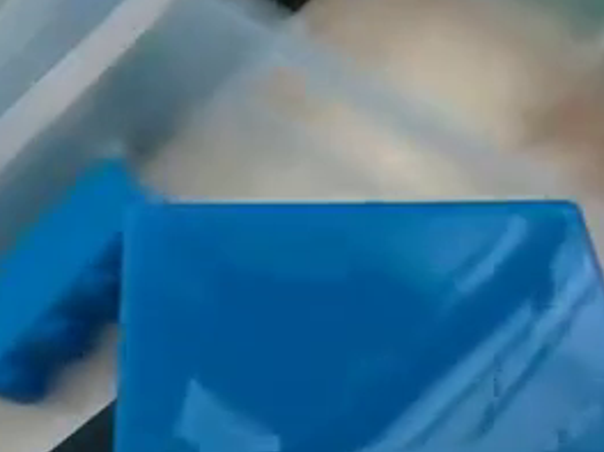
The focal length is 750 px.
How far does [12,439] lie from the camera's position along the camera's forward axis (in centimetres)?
19.5

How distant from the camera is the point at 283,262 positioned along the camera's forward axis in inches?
2.57

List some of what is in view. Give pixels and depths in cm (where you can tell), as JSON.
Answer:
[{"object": "clear bin", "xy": [40, 72]}, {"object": "blue studded block", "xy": [384, 347], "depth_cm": 6.1}]

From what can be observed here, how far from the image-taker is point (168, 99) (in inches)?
8.27

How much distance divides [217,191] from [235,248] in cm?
15.5

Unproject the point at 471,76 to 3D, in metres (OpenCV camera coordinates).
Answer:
(0.049, -0.043, 0.231)

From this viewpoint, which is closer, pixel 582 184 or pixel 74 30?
pixel 74 30

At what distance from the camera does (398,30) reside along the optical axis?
236 mm

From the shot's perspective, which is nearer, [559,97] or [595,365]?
[595,365]

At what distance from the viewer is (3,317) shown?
16.8cm

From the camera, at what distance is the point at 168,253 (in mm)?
65

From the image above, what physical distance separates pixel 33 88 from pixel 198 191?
0.061 meters

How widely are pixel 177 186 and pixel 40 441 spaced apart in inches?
3.26

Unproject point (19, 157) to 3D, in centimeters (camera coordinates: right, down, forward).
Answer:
(-7.4, -1.8, 19.0)

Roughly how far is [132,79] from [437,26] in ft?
0.321

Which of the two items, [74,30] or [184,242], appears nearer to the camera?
[184,242]

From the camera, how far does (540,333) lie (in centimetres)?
6.5

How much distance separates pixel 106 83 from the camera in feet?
0.613
